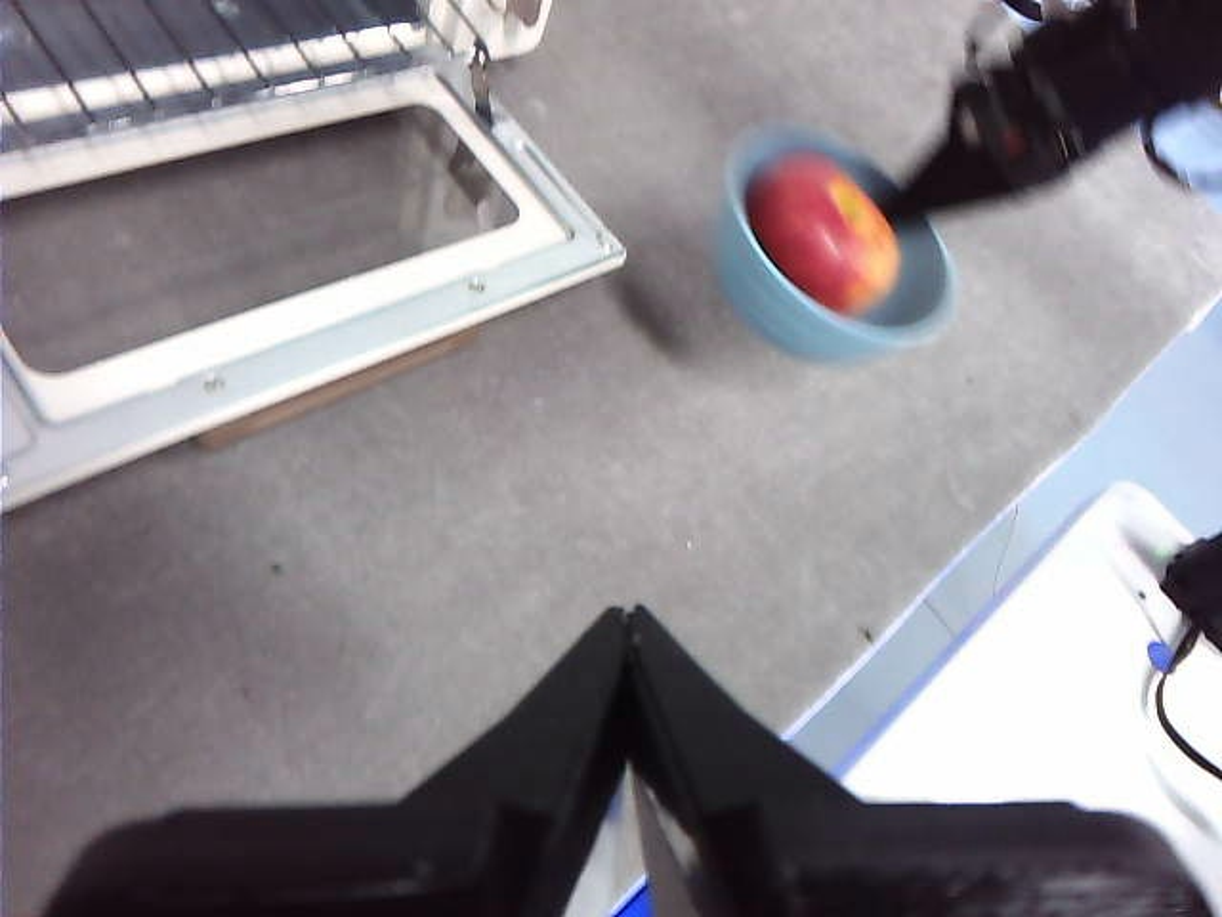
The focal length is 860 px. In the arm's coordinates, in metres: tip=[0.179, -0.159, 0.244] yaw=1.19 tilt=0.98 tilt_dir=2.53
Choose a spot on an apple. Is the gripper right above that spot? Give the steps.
Apple: pixel (816, 224)
Where the gripper would land: (424, 892)
Error right in the image ≈ 0.141 m
Error up in the image ≈ 0.283 m
Image right, in the arm's axes = (cos(yaw), sin(yaw)) = (cos(1.19), sin(1.19)) = (0.372, 0.928)
Image up, in the arm's axes = (-sin(yaw), cos(yaw)) = (-0.928, 0.372)
Move = error right · image right + error up · image up = 0.141 · (0.372, 0.928) + 0.283 · (-0.928, 0.372) = (-0.210, 0.236) m
New position = tip + move = (0.179, -0.159) + (-0.210, 0.236) = (-0.031, 0.077) m
Distance to move = √((-0.210)² + 0.236²) = 0.316 m
Lined up (within 0.02 m)? 0.316 ≥ 0.02, so no
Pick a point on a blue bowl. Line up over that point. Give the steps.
Blue bowl: pixel (909, 316)
Where the gripper would land: (424, 892)
Error right in the image ≈ 0.201 m
Error up in the image ≈ 0.258 m
Image right, in the arm's axes = (cos(yaw), sin(yaw)) = (cos(1.19), sin(1.19)) = (0.372, 0.928)
Image up, in the arm's axes = (-sin(yaw), cos(yaw)) = (-0.928, 0.372)
Move = error right · image right + error up · image up = 0.201 · (0.372, 0.928) + 0.258 · (-0.928, 0.372) = (-0.165, 0.283) m
New position = tip + move = (0.179, -0.159) + (-0.165, 0.283) = (0.014, 0.124) m
Distance to move = √((-0.165)² + 0.283²) = 0.328 m
Lined up before the move (within 0.02 m)? 0.328 ≥ 0.02, so no
